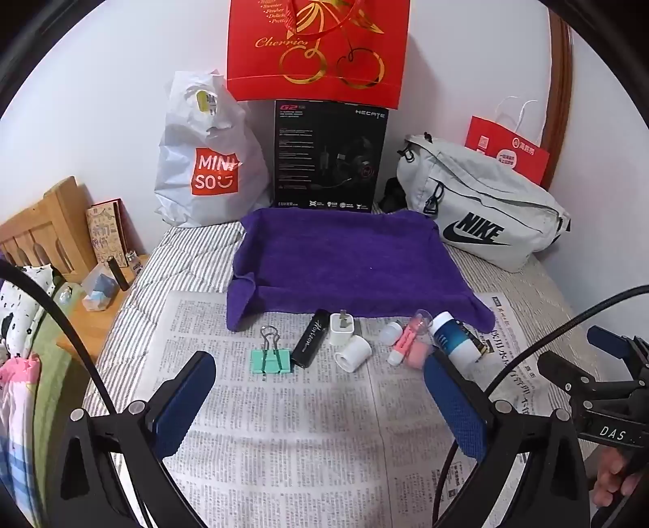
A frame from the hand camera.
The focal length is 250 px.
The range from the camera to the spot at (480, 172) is 388 millimeters.
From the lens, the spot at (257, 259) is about 376 millimeters away.
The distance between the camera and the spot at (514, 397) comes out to 223 millimeters.
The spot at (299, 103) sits 357 millimeters from the camera.
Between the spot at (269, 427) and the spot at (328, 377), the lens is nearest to the spot at (269, 427).
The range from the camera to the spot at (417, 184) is 433 millimeters.
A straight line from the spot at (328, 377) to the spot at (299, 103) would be 433 millimeters long.
